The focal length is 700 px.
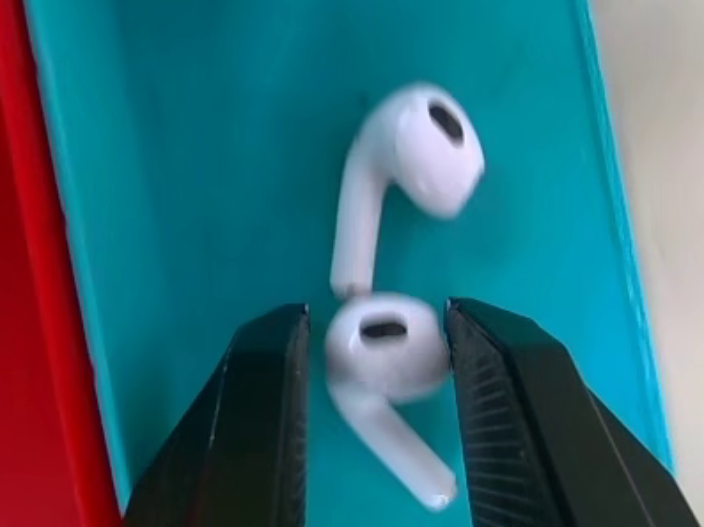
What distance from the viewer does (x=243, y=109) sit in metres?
0.115

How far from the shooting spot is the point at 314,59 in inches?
4.61

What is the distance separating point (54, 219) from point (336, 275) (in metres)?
0.041

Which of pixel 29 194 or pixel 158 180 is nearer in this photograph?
pixel 29 194

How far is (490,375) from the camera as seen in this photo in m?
0.079

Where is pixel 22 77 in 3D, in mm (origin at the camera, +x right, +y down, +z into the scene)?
(-41, -23, 87)

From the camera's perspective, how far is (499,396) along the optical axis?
0.075 metres

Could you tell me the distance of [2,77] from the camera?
86mm

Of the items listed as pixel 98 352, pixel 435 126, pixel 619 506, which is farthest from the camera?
pixel 435 126

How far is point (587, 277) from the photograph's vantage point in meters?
0.122

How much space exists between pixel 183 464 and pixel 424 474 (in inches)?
1.97

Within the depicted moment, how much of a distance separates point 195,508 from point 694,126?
4.34 inches

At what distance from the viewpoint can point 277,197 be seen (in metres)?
0.115

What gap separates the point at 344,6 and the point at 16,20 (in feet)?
0.176

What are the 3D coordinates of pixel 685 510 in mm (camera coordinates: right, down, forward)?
(30, 22, 62)

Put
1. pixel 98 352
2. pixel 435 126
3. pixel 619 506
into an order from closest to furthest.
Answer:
pixel 619 506 → pixel 98 352 → pixel 435 126

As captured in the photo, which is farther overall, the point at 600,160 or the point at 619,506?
the point at 600,160

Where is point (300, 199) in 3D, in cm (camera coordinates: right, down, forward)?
(-0.9, -1.0, 11.6)

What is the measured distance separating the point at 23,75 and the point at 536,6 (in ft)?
0.273

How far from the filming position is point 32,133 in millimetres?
92

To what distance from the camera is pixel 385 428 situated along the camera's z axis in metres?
0.104

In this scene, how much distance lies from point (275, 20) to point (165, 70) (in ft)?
0.065

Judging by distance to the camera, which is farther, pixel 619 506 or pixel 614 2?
pixel 614 2
